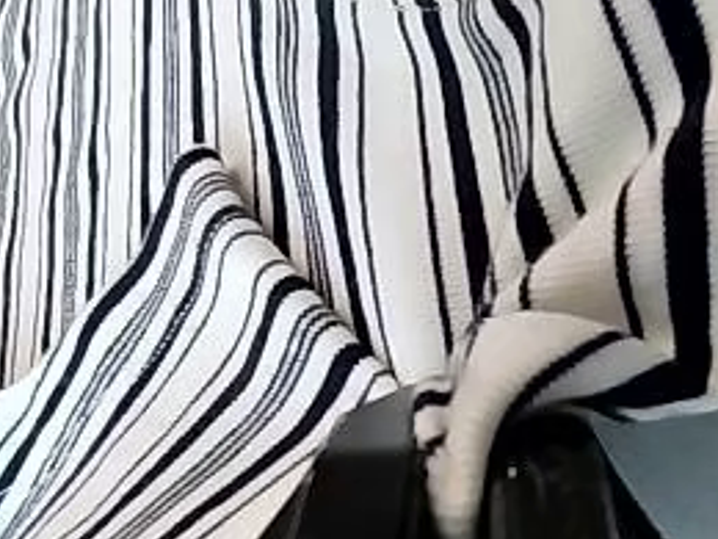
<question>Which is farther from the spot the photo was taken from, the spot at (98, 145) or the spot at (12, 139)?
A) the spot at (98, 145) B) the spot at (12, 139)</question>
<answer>B) the spot at (12, 139)</answer>
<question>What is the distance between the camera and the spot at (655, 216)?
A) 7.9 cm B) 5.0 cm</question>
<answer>A) 7.9 cm</answer>
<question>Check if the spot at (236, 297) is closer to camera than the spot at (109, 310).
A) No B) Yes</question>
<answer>B) Yes</answer>
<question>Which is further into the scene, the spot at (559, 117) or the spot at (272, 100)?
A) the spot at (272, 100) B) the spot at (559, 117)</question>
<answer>A) the spot at (272, 100)</answer>
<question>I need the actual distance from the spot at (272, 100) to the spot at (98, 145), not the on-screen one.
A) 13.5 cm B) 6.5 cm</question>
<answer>B) 6.5 cm</answer>
